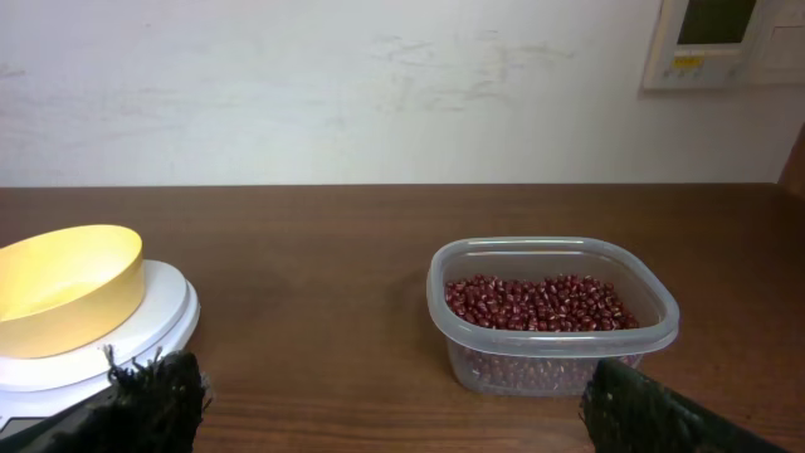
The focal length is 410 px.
Is 20 cm more than the distance from the fingertips to the yellow scoop seen at (71,269)?

No.

Which direction and how far sideways to align the fingertips with the bowl seen at (510,363)?

Right: 7.0 cm.

What is the depth gap between the gripper fingertips and the bowl seen at (510,363), along the approach direction only?

12.9 cm.

How far apart are the jaw tips and the scale seen at (48,383)?

29.9 cm.

